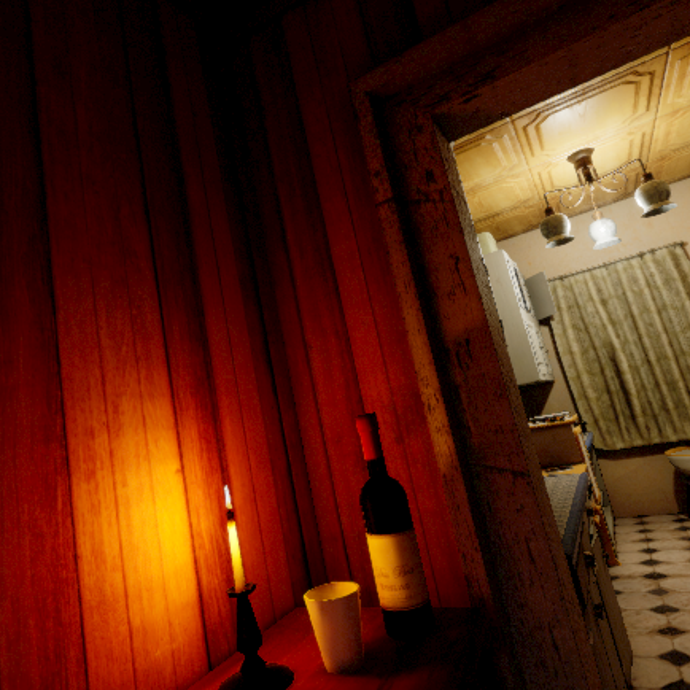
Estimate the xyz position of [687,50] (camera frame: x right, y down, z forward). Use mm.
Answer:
(1874, -1632, 2921)

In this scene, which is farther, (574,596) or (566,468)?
(566,468)

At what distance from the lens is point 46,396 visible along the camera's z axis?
0.93m

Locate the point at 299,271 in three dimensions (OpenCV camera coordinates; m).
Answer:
(-0.16, -0.26, 1.74)

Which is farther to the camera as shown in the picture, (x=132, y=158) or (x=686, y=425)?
(x=686, y=425)

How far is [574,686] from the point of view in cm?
128

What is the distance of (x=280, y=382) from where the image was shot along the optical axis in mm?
1676

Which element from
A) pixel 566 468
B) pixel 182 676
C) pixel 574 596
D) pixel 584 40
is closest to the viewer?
pixel 182 676

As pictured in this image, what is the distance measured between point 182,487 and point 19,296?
1.82 feet

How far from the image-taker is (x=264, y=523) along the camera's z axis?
1.42 m

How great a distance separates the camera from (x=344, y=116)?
170 cm

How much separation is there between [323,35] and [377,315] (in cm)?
103

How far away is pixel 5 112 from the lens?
986 millimetres

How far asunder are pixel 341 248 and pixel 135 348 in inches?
30.7

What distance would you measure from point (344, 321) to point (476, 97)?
30.1 inches

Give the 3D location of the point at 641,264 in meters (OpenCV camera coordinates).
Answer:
(2.76, -0.76, 5.02)

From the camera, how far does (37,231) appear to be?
3.25 feet

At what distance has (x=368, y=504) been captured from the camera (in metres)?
1.17

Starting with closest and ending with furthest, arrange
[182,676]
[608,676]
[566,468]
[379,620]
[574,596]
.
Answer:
[182,676], [379,620], [574,596], [608,676], [566,468]

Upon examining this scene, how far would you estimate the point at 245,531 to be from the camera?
1.34 metres

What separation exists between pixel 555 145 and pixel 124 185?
11.0 feet

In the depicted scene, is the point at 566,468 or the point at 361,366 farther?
the point at 566,468

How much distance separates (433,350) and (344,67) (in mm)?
1038
